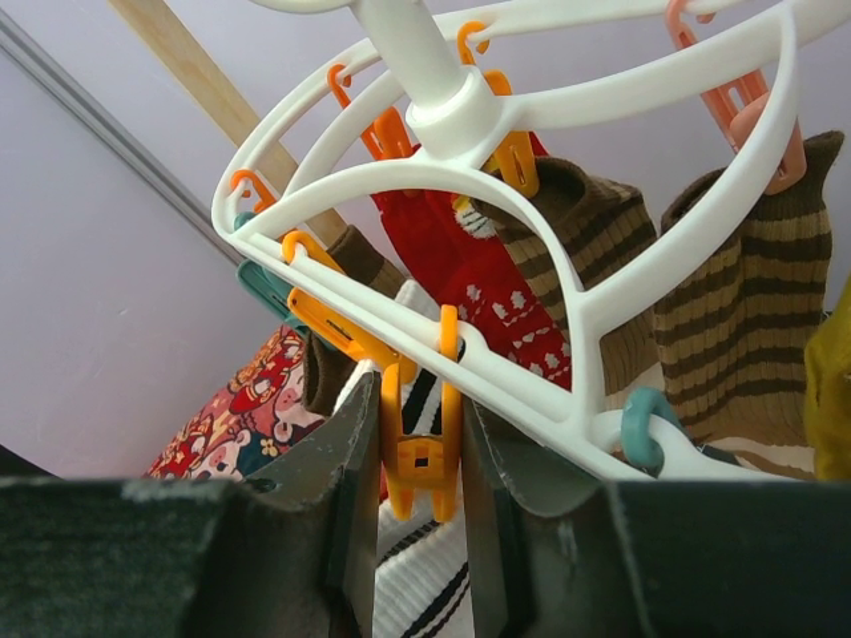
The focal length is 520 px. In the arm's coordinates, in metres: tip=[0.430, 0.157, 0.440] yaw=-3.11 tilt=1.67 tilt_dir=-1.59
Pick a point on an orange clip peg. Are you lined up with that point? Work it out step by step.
Orange clip peg: at (420, 461)
Where the gripper would land if lowered straight down: (424, 392)
Offset right in the image: about 0.002 m
Offset up in the image: about -0.026 m
Image right, in the arm's axes = (cos(yaw), sin(yaw)) = (cos(-3.11), sin(-3.11)) = (-1.000, -0.032)
Image up, in the arm's axes = (-sin(yaw), cos(yaw)) = (0.032, -1.000)
Move = offset right * image right + offset up * image up = 0.002 * (-1.000, -0.032) + (-0.026) * (0.032, -1.000) = (-0.003, 0.026) m
Target = tip + move = (0.430, 0.157) + (-0.003, 0.026) = (0.427, 0.183) m
Distance to move = sqrt((-0.003)^2 + 0.026^2) = 0.026 m
Lined up (within 0.02 m)? 0.026 >= 0.02, so no
